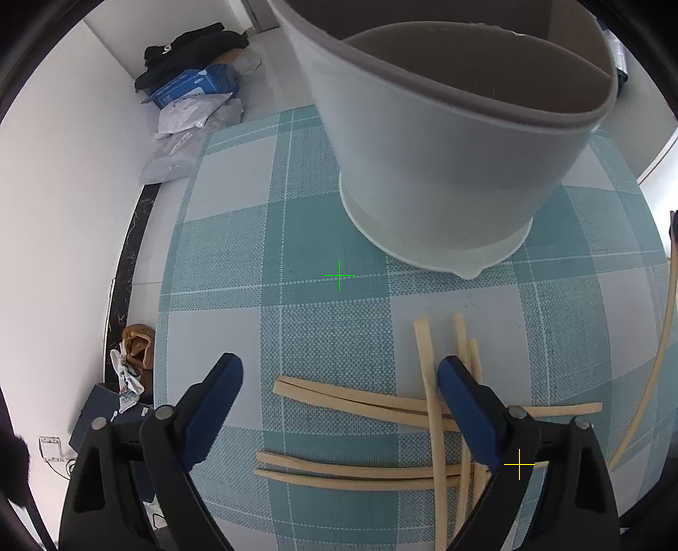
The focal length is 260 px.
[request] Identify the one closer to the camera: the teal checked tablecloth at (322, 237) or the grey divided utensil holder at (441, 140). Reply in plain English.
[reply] Going with the grey divided utensil holder.
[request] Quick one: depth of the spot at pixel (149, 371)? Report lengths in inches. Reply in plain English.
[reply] Depth: 21.4 inches.
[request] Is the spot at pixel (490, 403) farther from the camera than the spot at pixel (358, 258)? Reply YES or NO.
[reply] NO.
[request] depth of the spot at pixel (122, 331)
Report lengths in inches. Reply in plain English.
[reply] 26.5 inches from the camera.
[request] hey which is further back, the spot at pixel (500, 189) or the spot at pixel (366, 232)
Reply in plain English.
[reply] Probably the spot at pixel (366, 232).
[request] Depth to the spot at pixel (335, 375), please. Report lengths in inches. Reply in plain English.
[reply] Around 5.0 inches.
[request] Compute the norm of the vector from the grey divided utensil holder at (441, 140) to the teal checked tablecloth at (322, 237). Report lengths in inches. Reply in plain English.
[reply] roughly 4.2 inches
